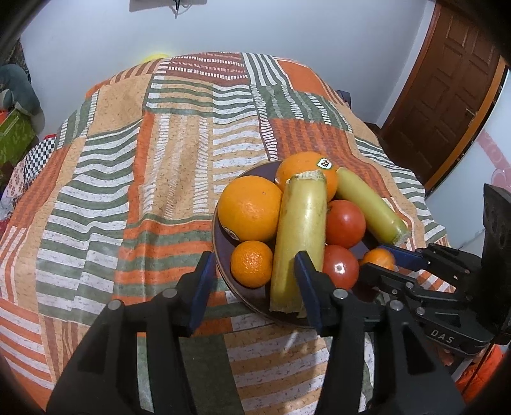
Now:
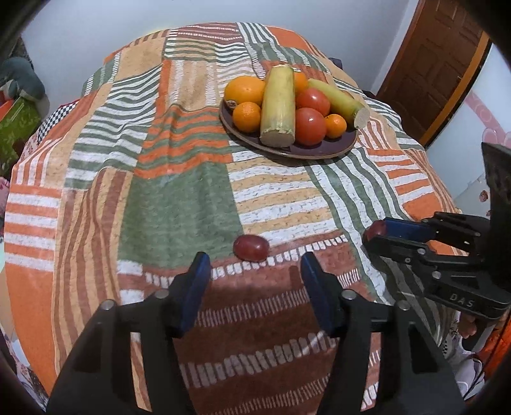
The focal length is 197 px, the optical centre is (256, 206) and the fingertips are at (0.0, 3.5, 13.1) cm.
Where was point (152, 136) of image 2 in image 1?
[125, 263]
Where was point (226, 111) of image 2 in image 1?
[222, 235]
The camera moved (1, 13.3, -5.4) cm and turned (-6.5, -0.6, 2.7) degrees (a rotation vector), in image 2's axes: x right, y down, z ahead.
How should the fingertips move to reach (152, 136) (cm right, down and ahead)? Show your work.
Match in image 1: (125, 263)
Lens distortion: too large to triangulate
Depth ≈ 21.0 cm
Right of the camera ≈ -12.9 cm
Down from the camera ≈ -8.7 cm
Offset = (right, down, depth) − fingertips = (-12.9, -8.7, 21.0) − (0.0, 3.5, 13.1) = (-12.9, -12.2, 7.9) cm
Is that point where the fingertips would close? no
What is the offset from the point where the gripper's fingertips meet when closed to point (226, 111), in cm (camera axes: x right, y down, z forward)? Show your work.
Match in image 1: (222, 235)
Lens distortion: too large to triangulate
Depth ≈ 23.0 cm
Right of the camera ≈ -3.8 cm
Down from the camera ≈ -12.1 cm
Offset = (right, down, depth) − fingertips = (-3.8, -12.1, 23.0) − (0.0, 3.5, 13.1) = (-3.8, -15.6, 9.9) cm
Is that point where the fingertips would close? no
